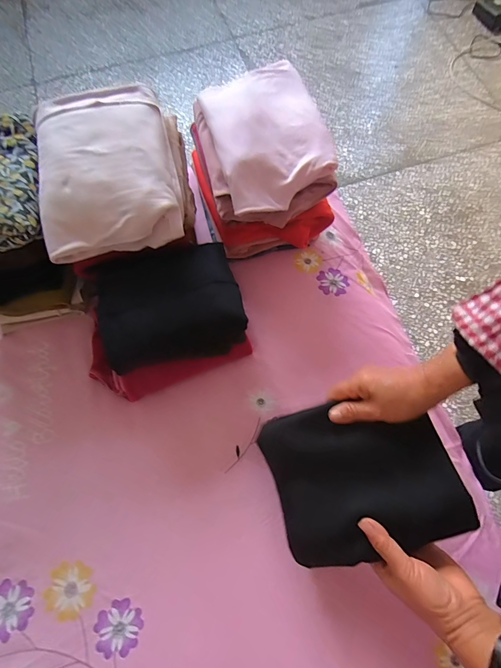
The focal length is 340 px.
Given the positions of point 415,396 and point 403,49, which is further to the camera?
point 403,49

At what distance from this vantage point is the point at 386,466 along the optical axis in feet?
1.261

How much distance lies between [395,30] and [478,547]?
206.3 cm

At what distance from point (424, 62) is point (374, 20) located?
0.332 m

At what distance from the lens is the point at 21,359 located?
0.571 meters

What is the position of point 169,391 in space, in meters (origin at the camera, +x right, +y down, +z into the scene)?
(-0.134, 0.096, 0.562)

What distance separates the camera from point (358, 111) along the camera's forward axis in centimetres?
145.3

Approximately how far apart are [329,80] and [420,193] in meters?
0.662

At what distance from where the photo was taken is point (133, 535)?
0.499 metres

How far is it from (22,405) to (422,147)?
1.611m

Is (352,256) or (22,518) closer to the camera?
(22,518)

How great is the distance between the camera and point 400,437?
0.388 metres

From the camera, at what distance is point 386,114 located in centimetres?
144.1

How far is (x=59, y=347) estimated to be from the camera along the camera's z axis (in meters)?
0.580

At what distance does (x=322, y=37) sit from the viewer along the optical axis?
1541 millimetres

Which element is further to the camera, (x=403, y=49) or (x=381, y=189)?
(x=403, y=49)

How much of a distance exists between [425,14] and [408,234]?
1211 mm

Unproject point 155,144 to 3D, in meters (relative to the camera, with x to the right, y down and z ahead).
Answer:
(-0.130, -0.260, 0.468)

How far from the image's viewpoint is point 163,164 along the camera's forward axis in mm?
467

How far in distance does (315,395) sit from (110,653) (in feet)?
1.443

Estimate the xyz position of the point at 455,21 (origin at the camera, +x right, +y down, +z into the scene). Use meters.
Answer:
(0.949, -1.449, 1.576)

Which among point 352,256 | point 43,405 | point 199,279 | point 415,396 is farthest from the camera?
point 352,256

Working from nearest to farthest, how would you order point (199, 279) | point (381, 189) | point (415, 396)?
point (415, 396) < point (199, 279) < point (381, 189)
